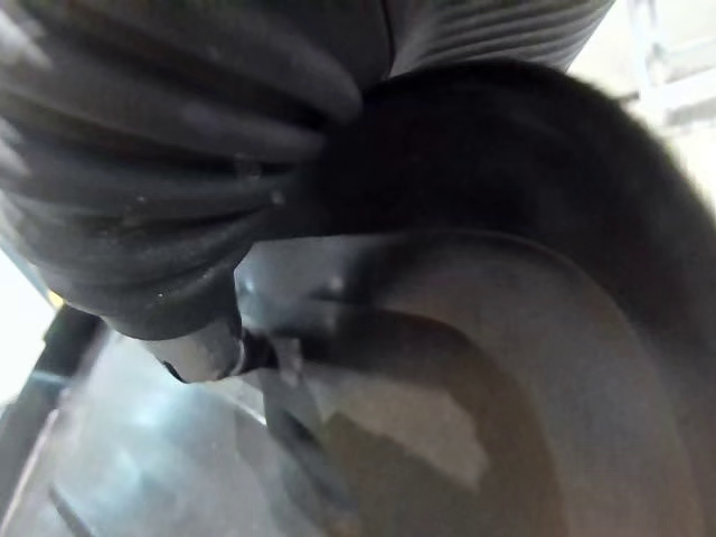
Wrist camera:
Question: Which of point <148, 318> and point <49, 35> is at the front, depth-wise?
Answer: Point <49, 35>.

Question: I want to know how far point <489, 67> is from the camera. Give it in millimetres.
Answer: 66 millimetres.

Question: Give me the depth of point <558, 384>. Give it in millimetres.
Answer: 76 millimetres.

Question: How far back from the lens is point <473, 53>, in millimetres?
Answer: 67 millimetres.

